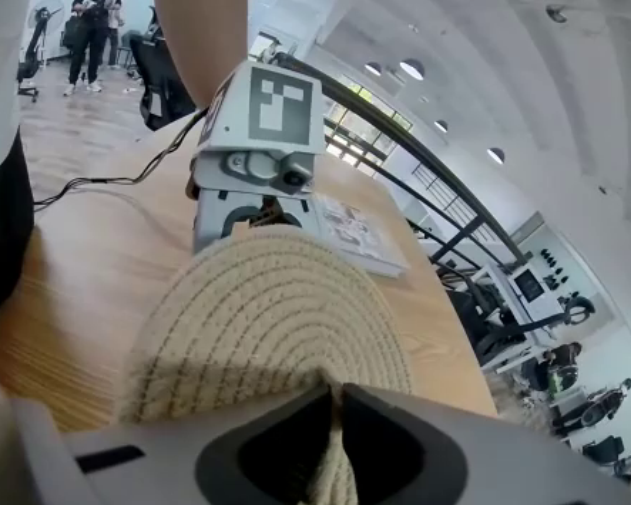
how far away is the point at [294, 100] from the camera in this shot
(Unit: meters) around 0.155 m
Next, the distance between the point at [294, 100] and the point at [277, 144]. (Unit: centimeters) around 4.2 cm
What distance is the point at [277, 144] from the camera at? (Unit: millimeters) around 153 mm
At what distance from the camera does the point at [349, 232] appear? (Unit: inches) around 15.0 in
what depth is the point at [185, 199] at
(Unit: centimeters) around 32.0 cm
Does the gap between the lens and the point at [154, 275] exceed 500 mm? no
